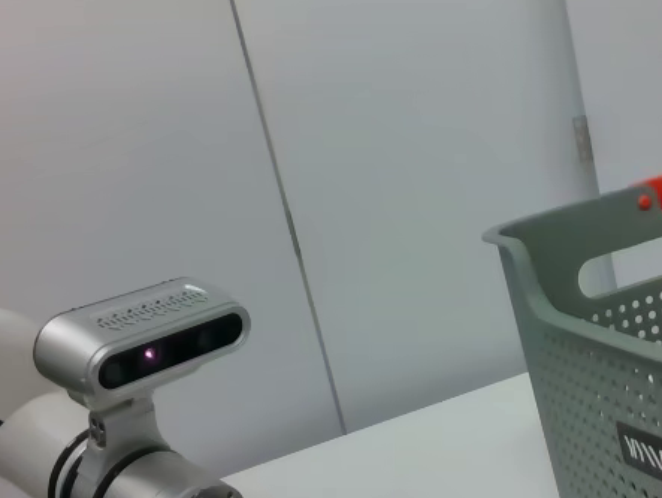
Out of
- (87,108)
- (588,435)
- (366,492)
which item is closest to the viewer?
(588,435)

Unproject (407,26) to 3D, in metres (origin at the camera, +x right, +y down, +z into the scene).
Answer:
(0.071, -0.206, 0.846)

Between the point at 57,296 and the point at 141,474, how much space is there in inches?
15.13

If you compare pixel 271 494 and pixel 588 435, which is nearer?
pixel 588 435

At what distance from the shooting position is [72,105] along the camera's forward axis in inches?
31.44

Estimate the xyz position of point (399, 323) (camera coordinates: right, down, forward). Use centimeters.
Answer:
(6.8, 7.4, 88.7)

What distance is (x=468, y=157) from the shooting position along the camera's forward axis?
34.44 inches

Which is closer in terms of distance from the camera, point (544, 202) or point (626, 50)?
point (626, 50)

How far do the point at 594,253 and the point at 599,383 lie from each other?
15.5 centimetres

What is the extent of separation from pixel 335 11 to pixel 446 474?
0.42 m

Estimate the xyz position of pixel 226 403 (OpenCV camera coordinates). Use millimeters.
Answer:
(-99, 146, 861)

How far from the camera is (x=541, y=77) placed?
0.88m

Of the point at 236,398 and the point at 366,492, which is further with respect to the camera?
the point at 236,398

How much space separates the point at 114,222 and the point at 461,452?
1.194ft

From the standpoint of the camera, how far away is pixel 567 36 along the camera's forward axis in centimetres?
87.0

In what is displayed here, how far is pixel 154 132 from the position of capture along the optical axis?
32.12 inches

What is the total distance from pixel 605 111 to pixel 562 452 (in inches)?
16.56

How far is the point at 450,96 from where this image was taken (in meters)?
0.86

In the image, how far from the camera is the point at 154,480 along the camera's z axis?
1.511ft

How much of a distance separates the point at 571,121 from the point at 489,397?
28.1 cm

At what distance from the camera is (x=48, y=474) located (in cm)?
48.7

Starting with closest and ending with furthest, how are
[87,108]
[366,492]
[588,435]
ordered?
1. [588,435]
2. [366,492]
3. [87,108]

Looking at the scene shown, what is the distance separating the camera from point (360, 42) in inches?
33.09
